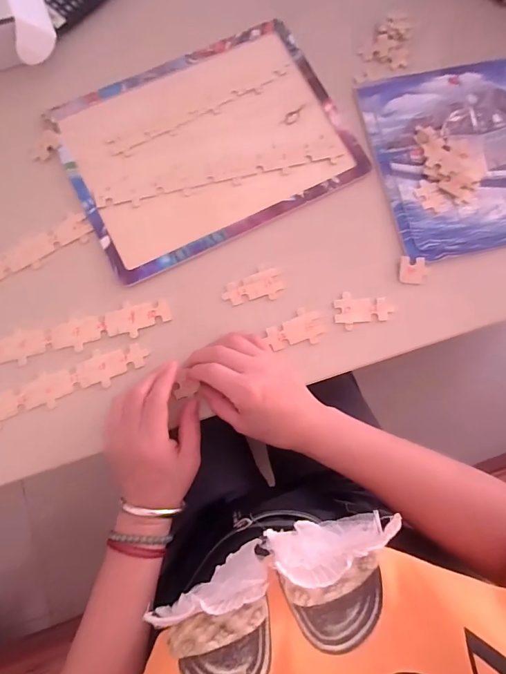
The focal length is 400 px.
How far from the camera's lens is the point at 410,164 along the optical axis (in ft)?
1.422

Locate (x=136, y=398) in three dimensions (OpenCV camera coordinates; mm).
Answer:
(-102, 53, 348)

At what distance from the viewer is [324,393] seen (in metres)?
0.508

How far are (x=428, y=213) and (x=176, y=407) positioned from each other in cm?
32.7

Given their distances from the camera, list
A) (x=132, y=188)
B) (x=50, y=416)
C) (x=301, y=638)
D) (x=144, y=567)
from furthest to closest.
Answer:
(x=132, y=188) → (x=50, y=416) → (x=144, y=567) → (x=301, y=638)

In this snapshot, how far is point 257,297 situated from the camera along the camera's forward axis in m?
0.410

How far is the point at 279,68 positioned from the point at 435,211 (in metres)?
0.238

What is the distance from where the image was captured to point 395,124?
0.442 meters

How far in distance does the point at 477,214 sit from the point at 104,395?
427 mm

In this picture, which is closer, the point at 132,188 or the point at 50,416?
the point at 50,416

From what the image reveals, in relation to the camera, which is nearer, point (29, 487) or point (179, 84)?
point (179, 84)

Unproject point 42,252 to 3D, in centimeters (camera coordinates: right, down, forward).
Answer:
(-21.7, -8.7, 41.2)

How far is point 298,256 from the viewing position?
1.364 feet

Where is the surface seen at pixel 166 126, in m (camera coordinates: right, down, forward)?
(-0.095, -0.231, 0.437)

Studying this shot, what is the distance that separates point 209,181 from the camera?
1.402 ft

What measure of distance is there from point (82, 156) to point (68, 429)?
0.284 meters

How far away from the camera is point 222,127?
0.440 m

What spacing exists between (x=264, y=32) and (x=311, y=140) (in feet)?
0.478

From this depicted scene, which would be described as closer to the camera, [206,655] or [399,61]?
[206,655]

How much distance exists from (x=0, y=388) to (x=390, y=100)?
0.510m

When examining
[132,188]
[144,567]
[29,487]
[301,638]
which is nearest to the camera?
[301,638]

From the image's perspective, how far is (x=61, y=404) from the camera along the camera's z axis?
1.261 feet

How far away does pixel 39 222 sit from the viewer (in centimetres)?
41.5
